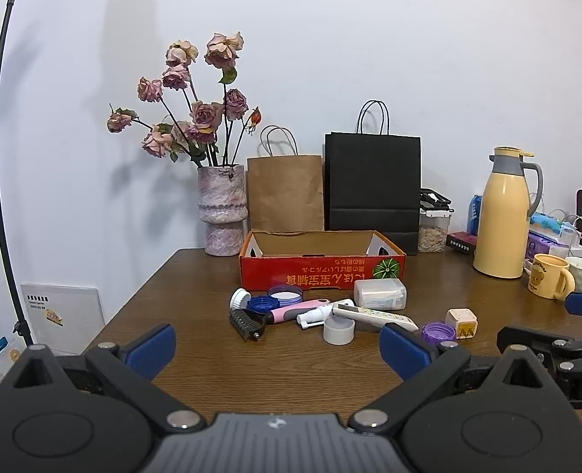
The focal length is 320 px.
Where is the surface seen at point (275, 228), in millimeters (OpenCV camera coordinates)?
(-44, -22, 893)

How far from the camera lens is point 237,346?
1.425ft

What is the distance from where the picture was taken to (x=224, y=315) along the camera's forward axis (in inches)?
20.82

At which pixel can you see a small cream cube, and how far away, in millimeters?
(461, 323), 423 millimeters

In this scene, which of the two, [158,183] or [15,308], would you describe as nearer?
[15,308]

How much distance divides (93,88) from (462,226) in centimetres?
132.2

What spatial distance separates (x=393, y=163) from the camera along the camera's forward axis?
0.820 m

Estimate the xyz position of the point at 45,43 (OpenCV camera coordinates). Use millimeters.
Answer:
(-901, -734, 762)

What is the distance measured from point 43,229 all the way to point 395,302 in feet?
3.870

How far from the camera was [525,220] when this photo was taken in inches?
24.64

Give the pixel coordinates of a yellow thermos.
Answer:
(503, 218)

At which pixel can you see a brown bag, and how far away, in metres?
[285,192], 0.874 metres

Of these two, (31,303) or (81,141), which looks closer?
(81,141)

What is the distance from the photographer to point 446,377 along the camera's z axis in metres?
0.074

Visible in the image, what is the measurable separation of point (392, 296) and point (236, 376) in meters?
0.300

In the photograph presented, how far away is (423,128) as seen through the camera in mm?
907

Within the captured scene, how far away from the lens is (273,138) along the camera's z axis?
0.902 m

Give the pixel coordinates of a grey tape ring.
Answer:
[339, 330]

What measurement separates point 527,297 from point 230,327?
2.037 ft

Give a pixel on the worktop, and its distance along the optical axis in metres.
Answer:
(203, 287), 0.646 metres

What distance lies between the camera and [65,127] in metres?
0.853

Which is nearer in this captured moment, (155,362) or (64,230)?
(155,362)

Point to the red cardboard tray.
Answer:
[322,267]
